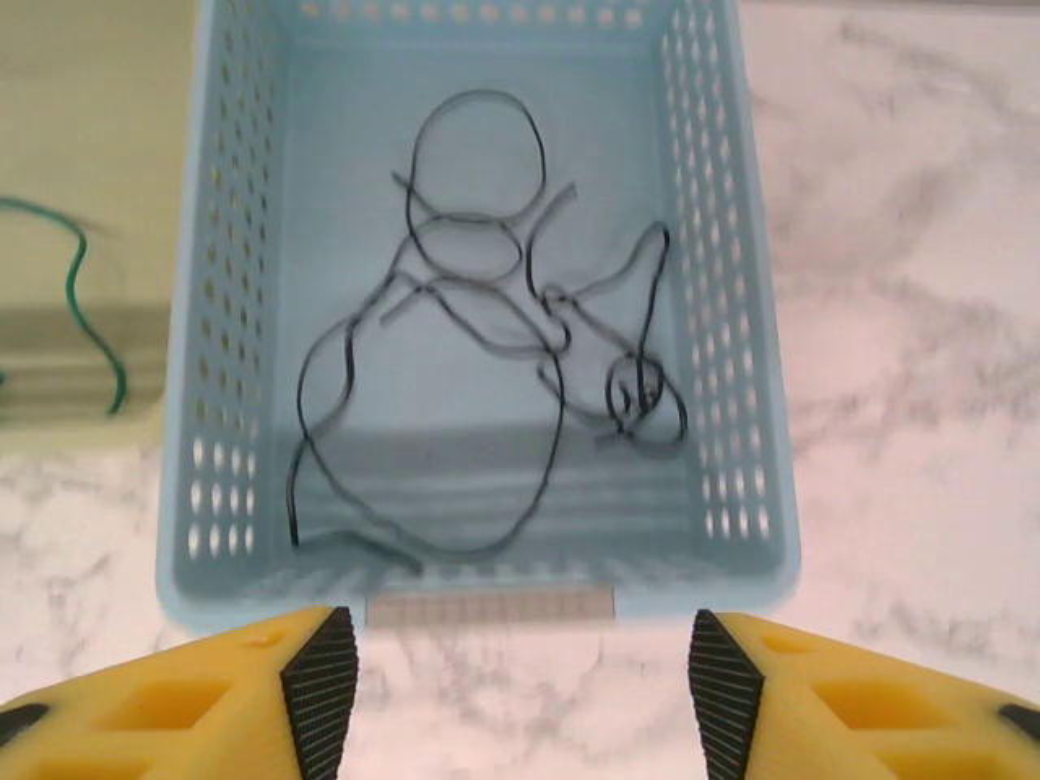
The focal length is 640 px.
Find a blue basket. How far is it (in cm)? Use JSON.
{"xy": [316, 90], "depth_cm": 32.2}
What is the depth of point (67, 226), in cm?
30.3
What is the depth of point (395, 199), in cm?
31.4
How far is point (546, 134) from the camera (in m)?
0.326
